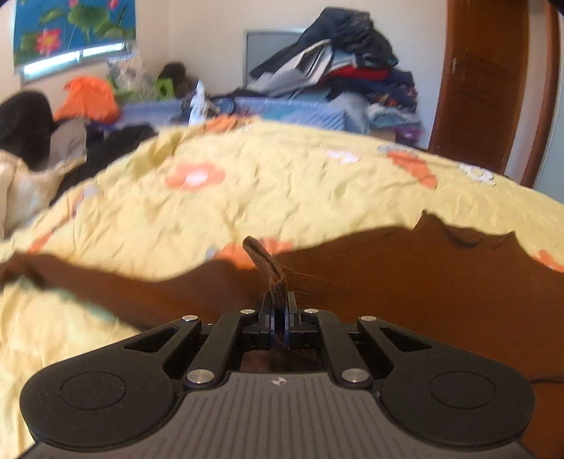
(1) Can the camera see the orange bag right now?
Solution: yes
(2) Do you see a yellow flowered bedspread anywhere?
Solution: yes
